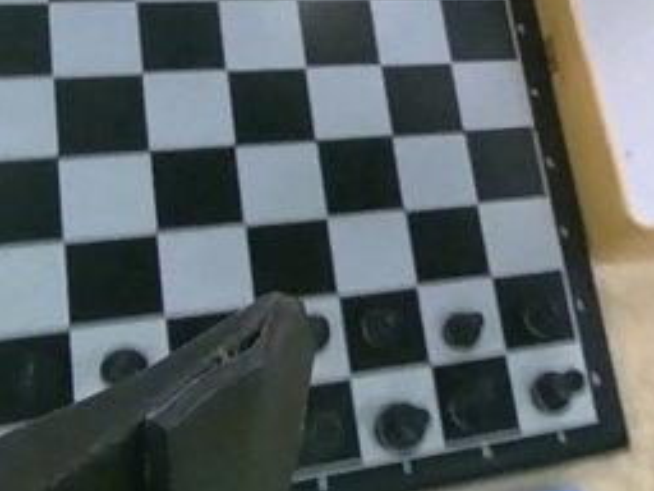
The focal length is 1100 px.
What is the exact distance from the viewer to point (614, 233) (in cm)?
44.8

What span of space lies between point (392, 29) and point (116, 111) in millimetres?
116

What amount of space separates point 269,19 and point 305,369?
0.330 metres

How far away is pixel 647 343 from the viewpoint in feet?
1.546

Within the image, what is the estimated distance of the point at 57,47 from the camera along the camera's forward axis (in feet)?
1.463

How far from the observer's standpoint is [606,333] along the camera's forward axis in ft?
1.539

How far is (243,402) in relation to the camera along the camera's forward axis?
0.410 feet

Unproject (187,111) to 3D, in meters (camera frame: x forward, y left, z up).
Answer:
(0.448, 0.051, 0.053)

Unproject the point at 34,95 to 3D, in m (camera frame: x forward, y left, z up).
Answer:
(0.440, 0.104, 0.056)

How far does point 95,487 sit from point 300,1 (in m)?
0.395

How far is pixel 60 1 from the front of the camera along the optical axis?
1.482ft

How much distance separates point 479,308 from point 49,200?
16.4 centimetres

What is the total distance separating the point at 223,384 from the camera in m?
0.118

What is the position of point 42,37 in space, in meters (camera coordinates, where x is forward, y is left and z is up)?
(0.447, 0.104, 0.080)

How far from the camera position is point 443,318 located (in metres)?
0.442

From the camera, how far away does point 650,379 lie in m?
0.467

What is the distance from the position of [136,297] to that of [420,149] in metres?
0.124
